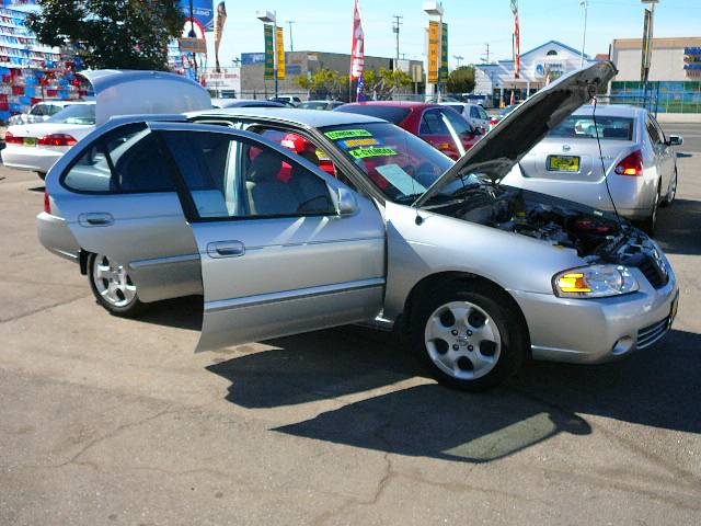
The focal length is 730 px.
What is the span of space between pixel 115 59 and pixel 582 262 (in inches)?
901

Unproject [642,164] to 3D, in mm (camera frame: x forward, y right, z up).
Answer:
(8172, 3260, 1095)

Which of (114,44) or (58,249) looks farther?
(114,44)

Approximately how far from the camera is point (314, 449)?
374 centimetres

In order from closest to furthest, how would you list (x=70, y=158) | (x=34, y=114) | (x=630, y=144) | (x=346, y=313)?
(x=346, y=313) < (x=70, y=158) < (x=630, y=144) < (x=34, y=114)

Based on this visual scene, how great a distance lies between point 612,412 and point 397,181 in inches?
76.6

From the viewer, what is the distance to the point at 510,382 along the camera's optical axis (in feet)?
15.0

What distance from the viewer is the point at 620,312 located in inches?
157

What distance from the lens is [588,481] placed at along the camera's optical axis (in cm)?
343

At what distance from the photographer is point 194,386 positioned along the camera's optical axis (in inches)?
179

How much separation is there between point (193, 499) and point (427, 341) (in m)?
1.73

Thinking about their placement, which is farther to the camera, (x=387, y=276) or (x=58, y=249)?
(x=58, y=249)

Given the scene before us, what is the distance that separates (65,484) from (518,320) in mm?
2502

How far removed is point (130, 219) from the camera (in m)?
5.14

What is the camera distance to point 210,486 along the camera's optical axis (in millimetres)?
3387

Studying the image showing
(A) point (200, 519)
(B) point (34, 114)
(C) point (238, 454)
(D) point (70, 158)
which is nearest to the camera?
(A) point (200, 519)

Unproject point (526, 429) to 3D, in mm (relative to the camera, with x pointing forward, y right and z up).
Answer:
(3945, 948, -895)

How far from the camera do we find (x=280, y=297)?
4242 millimetres

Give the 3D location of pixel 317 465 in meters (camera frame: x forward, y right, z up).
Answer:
(3.58, -0.16, -0.99)

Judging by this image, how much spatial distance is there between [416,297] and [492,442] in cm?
104

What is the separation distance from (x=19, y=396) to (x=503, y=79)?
7623 centimetres

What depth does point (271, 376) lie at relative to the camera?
468 centimetres

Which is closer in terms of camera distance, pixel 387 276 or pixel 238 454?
pixel 238 454
